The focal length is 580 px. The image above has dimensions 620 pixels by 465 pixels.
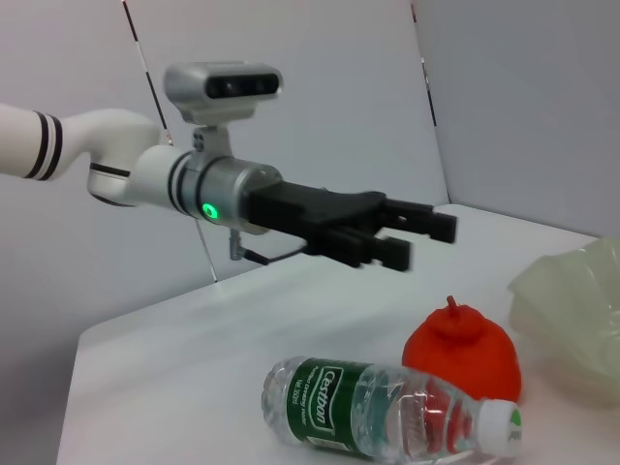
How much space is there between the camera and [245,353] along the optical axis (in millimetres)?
621

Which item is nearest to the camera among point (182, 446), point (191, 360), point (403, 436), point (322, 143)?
point (403, 436)

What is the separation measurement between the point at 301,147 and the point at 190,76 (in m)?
0.469

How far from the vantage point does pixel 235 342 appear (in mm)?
652

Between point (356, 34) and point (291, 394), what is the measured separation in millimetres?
612

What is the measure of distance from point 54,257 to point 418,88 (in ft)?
1.925

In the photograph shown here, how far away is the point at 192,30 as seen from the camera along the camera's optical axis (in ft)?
2.590

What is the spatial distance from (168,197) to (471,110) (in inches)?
20.19

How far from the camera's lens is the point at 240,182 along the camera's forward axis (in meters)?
0.437

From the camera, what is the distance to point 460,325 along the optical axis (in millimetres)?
424

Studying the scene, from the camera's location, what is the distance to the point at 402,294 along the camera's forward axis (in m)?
0.663

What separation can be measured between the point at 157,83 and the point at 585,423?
0.648 m

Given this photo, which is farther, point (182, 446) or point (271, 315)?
point (271, 315)

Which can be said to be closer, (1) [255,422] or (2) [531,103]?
(1) [255,422]

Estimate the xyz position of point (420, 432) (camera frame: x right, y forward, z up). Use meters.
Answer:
(0.064, 0.360, -0.121)

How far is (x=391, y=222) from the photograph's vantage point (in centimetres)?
44.9

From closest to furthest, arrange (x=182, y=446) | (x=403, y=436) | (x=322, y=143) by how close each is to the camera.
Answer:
(x=403, y=436)
(x=182, y=446)
(x=322, y=143)

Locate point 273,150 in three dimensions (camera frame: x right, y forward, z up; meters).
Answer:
(-0.063, 0.865, 0.123)

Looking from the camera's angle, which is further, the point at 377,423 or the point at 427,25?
the point at 427,25

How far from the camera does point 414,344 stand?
445mm

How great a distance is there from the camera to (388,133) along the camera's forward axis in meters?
0.917

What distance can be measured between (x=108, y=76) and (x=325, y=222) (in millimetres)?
501

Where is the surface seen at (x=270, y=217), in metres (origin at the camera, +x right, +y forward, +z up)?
(-0.034, 0.429, 0.012)
